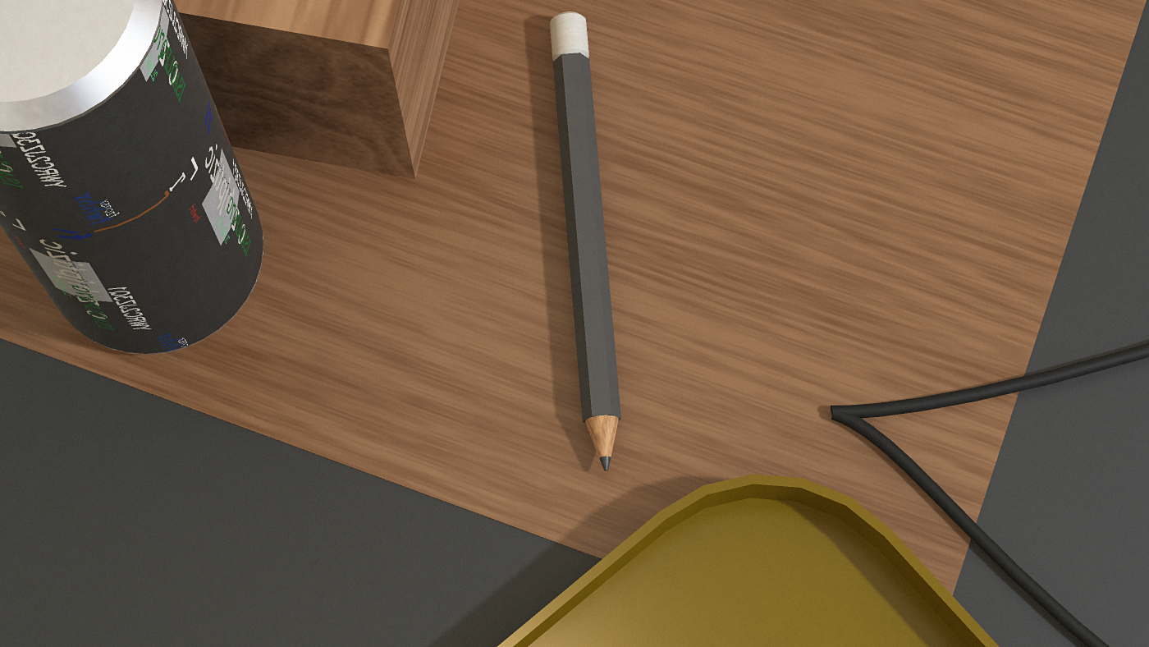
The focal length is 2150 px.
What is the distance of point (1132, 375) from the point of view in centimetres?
51.2

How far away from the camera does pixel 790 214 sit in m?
0.53

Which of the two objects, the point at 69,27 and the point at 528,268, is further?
the point at 528,268

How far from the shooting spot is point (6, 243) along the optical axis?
52.8 centimetres

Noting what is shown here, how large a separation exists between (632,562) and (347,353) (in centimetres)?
8.6

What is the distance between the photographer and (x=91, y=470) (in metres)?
0.51

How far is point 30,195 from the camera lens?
0.42 m

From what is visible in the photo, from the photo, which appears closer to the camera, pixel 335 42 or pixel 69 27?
pixel 69 27

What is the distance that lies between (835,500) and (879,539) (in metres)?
0.01

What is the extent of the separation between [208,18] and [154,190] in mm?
51

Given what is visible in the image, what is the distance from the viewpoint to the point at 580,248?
0.52 m

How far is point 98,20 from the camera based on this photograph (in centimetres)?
39.8

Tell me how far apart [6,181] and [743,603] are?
190mm

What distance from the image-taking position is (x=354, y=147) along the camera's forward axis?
521 mm

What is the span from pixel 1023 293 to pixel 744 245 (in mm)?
68

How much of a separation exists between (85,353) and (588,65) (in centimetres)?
14.2

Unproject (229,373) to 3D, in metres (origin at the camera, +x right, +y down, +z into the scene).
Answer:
(-0.083, 0.012, 0.516)

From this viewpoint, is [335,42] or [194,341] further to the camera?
[194,341]

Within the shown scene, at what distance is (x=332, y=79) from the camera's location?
48.6 cm

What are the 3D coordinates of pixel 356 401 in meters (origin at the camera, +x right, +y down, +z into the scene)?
(-0.052, 0.018, 0.513)

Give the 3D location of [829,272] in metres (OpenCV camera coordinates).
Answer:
(0.062, -0.012, 0.522)

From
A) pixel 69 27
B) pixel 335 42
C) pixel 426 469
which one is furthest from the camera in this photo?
pixel 426 469

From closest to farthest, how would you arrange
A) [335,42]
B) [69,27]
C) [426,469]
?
1. [69,27]
2. [335,42]
3. [426,469]
